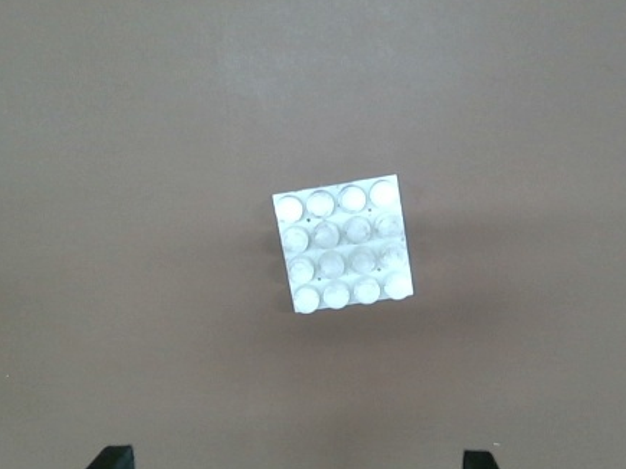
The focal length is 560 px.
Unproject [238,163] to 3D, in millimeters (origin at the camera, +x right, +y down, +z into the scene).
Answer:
(-75, -71, 568)

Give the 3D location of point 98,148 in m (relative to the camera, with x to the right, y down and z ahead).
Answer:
(-0.215, -0.086, 0.574)

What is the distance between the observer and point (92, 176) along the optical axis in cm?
58.0

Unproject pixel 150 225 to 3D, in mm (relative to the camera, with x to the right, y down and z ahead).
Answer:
(-168, -9, 586)

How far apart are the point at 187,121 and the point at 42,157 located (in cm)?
15.5

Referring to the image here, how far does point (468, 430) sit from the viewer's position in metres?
0.607

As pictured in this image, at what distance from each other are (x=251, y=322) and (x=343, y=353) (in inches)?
4.12

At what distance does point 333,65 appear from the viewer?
1.780 ft

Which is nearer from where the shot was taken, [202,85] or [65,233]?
[202,85]

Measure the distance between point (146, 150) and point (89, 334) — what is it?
8.36 inches

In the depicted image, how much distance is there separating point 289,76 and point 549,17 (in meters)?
0.251

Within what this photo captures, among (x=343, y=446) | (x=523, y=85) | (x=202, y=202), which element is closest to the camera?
(x=523, y=85)

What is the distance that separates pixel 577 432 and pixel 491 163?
31.9 cm

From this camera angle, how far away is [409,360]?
0.597 m

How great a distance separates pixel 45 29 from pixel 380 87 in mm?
328

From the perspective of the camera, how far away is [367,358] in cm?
60.0

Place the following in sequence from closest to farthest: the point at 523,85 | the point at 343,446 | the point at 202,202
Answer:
1. the point at 523,85
2. the point at 202,202
3. the point at 343,446

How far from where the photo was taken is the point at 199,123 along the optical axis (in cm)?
56.2

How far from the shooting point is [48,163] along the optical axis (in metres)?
0.580

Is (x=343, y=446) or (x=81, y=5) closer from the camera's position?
(x=81, y=5)

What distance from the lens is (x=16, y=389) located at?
63.3 cm

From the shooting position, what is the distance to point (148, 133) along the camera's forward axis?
0.567 meters
